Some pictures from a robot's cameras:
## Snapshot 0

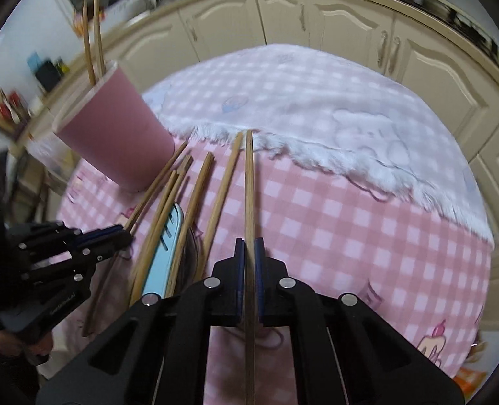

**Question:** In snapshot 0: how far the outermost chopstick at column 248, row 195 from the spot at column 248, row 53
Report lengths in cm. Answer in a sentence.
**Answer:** Measured in 3D, the distance from the outermost chopstick at column 248, row 195 to the spot at column 248, row 53 is 24.3 cm.

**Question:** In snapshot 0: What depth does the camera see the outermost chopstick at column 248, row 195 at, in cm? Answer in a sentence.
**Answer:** The outermost chopstick at column 248, row 195 appears at a camera distance of 14.5 cm.

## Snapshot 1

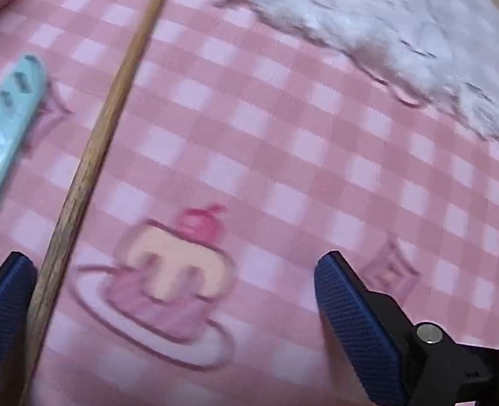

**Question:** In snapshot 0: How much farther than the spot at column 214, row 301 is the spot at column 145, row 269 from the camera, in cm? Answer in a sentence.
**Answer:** The spot at column 145, row 269 is more remote from the camera than the spot at column 214, row 301 by 7.2 cm.

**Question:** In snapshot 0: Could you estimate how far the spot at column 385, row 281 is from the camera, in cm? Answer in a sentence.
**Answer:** The spot at column 385, row 281 sits 10.9 cm from the camera.

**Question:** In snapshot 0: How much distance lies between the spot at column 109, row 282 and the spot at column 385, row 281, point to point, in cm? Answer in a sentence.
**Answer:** The distance from the spot at column 109, row 282 to the spot at column 385, row 281 is 24.1 cm.

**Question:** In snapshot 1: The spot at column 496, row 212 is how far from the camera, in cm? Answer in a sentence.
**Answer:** The distance between the lens and the spot at column 496, row 212 is 14.9 cm.

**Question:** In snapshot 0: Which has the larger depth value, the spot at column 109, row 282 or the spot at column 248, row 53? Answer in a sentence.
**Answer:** Of the spot at column 109, row 282 and the spot at column 248, row 53, the one farther from the camera is the spot at column 248, row 53.

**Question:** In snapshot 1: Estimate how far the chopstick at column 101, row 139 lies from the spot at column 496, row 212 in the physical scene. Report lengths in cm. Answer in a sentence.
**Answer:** The chopstick at column 101, row 139 lies at a distance from the spot at column 496, row 212 of about 17.4 cm.

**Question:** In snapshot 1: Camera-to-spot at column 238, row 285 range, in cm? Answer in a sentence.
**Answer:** The spot at column 238, row 285 is at a depth of 11.9 cm.

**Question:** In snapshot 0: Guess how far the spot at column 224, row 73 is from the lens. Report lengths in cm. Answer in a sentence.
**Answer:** The distance between the lens and the spot at column 224, row 73 is 23.4 cm.

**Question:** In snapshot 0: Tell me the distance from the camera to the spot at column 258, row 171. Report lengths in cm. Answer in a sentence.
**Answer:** The depth of the spot at column 258, row 171 is 16.3 cm.

